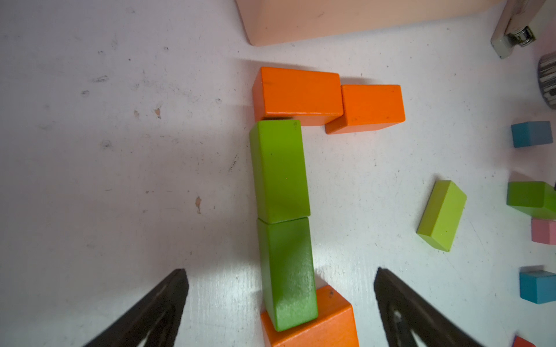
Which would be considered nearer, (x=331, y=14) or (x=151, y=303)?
(x=151, y=303)

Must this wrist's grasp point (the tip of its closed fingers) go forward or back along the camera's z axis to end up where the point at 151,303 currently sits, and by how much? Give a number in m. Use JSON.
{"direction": "back", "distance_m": 0.024}

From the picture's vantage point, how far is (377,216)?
0.177 meters

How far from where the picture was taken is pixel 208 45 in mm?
137

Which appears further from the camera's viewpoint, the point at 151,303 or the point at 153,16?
the point at 153,16

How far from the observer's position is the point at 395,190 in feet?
0.607

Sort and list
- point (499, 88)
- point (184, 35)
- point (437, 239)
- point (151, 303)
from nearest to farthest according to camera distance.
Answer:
point (151, 303) < point (184, 35) < point (437, 239) < point (499, 88)

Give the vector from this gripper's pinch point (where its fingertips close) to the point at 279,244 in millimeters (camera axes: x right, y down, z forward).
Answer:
(1, -9, 23)

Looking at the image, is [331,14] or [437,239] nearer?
[331,14]

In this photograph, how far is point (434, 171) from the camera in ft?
0.669

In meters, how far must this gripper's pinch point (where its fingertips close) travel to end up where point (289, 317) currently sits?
0.040

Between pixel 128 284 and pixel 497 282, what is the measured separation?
368 mm

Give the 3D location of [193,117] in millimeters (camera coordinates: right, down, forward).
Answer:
(-58, -33, 132)

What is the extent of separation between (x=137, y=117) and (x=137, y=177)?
3.5 centimetres

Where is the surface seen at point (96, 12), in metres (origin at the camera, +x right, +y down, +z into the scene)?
(-0.111, -0.090, 0.118)

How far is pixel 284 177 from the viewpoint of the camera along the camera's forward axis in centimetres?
12.1

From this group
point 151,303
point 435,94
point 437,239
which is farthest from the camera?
point 435,94

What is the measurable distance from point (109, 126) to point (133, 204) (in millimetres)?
46

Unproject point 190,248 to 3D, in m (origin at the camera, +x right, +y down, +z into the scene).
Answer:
(-0.057, 0.048, 0.127)

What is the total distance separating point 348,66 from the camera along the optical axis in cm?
17.5

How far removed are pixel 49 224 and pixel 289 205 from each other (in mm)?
133

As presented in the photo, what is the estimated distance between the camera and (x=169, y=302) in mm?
82

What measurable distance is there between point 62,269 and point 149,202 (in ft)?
0.172

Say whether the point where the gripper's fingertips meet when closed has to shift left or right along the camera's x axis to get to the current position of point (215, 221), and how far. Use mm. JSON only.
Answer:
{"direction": "left", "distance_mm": 43}

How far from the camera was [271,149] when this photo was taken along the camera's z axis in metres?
0.119

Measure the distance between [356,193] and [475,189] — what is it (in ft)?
0.553

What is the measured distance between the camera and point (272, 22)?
0.124m
